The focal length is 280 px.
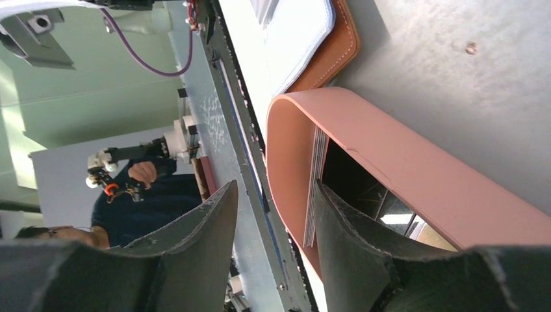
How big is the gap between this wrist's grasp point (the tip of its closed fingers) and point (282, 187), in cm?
5.0

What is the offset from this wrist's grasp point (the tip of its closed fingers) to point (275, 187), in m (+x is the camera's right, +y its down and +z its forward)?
(0.000, 0.005, 0.050)

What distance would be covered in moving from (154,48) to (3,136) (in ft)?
3.628

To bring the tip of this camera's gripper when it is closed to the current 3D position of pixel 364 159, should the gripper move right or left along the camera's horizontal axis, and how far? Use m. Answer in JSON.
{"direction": "right", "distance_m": 0.034}

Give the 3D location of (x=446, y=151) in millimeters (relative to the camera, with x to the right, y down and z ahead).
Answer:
(73, -2, 120)

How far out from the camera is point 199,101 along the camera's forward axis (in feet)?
2.205

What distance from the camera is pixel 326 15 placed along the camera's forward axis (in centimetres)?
14.9

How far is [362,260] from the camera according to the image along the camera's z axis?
0.214ft

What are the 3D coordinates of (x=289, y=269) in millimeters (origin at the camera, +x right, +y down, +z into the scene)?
(15, 146, 360)

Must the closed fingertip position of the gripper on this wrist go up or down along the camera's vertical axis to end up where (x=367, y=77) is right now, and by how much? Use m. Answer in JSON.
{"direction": "up", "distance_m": 0.060}

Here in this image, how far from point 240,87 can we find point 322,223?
280 mm

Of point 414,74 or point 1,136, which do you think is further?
point 1,136

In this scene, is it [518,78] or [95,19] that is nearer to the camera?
[518,78]

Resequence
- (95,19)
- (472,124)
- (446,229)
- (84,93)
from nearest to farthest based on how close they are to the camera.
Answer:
1. (446,229)
2. (472,124)
3. (95,19)
4. (84,93)

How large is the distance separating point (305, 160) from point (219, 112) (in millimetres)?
330

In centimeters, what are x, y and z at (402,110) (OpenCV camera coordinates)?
(6.1, -2.2, 13.7)

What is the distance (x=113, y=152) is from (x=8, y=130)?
1119 mm

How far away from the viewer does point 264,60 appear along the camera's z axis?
10.83 inches

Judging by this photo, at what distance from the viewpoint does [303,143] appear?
18.9 cm

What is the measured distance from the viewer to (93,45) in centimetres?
133.0

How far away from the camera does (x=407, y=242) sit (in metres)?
0.073

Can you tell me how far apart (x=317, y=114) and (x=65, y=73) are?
1728 mm

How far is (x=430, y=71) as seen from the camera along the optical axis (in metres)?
0.118

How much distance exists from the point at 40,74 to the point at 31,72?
0.034m

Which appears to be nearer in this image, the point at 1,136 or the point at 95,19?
the point at 95,19

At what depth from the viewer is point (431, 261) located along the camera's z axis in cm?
4.1

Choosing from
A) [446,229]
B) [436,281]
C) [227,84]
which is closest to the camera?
[436,281]
